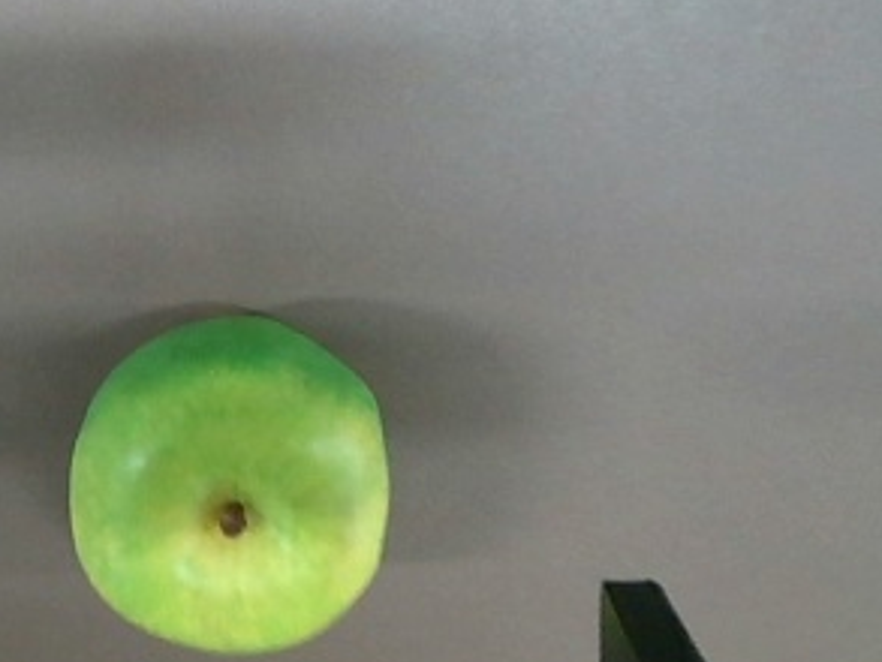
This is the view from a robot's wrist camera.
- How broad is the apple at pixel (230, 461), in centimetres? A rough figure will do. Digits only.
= 8
